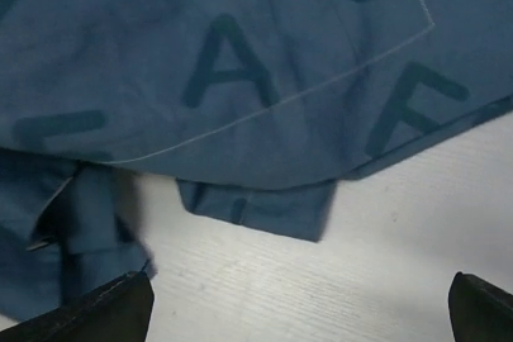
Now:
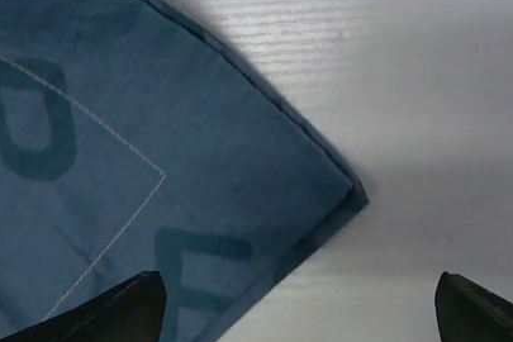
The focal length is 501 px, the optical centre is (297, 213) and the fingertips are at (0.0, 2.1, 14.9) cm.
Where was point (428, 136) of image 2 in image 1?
out of view
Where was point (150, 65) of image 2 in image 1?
out of view
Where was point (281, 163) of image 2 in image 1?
out of view
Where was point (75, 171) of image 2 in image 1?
[374, 2]
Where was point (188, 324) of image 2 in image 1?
[399, 134]
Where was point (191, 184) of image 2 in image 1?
[447, 37]
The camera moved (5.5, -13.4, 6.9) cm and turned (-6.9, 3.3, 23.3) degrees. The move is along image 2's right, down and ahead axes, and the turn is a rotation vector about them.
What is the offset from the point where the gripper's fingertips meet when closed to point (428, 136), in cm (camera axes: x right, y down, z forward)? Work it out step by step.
Match in image 1: out of view, so can't triangulate
Depth ≈ 16.7 cm
Right of the camera = (x - centre x) * depth / focal length = (428 - 297) * 16.7 / 501 = 4.4 cm
Down from the camera = (y - centre y) * depth / focal length = (136 - 213) * 16.7 / 501 = -2.6 cm
From the fingertips = (right, down, depth) - fingertips = (4.4, -2.6, 16.7) - (0.0, 2.1, 14.9) = (4.4, -4.7, 1.8) cm
Is that point where the fingertips would close? no
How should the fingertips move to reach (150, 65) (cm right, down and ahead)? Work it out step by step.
Match in image 1: out of view, so can't triangulate
Depth ≈ 17.2 cm
Right of the camera = (x - centre x) * depth / focal length = (150 - 297) * 17.2 / 501 = -5.0 cm
Down from the camera = (y - centre y) * depth / focal length = (65 - 213) * 17.2 / 501 = -5.1 cm
From the fingertips = (right, down, depth) - fingertips = (-5.0, -5.1, 17.2) - (0.0, 2.1, 14.9) = (-5.0, -7.2, 2.3) cm
Is that point where the fingertips would close? no
